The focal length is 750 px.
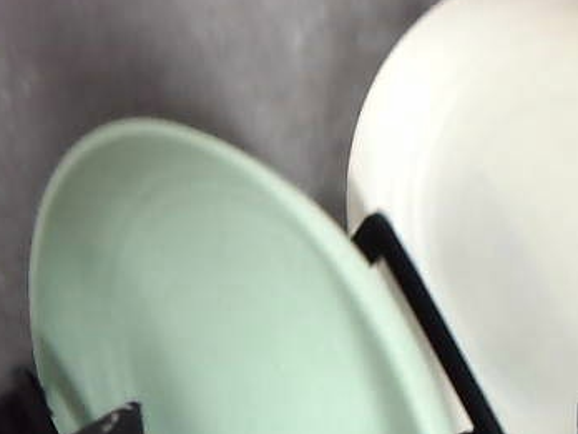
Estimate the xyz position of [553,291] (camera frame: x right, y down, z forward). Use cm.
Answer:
(10.2, 2.9, 28.2)

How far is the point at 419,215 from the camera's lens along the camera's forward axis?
1.040 ft

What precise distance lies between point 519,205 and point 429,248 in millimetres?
48

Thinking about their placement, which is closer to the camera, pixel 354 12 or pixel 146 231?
pixel 146 231

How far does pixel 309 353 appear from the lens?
0.676 ft

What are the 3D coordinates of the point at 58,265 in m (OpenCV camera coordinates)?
(-0.080, 0.017, 0.275)

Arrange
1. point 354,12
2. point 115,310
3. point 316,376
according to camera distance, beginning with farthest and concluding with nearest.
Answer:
1. point 354,12
2. point 115,310
3. point 316,376

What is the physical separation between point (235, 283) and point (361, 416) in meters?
0.05

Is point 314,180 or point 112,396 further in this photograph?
point 314,180

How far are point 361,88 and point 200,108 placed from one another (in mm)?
83

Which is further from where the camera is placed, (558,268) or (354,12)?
(354,12)

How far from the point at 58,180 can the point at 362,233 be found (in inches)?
4.47

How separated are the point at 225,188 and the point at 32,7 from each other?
0.775 feet

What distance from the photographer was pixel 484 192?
0.972 feet

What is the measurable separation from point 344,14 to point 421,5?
0.04 metres

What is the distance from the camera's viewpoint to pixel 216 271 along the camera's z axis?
0.737 feet

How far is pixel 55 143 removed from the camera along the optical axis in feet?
1.22

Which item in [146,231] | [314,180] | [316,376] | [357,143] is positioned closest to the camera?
[316,376]

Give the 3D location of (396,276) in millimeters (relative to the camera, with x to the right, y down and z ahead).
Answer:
(42, 24, 294)

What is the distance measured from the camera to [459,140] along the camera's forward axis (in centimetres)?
29.5

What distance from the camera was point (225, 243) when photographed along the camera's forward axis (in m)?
0.22

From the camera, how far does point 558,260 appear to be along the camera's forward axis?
10.93 inches

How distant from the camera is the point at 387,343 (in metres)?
0.17
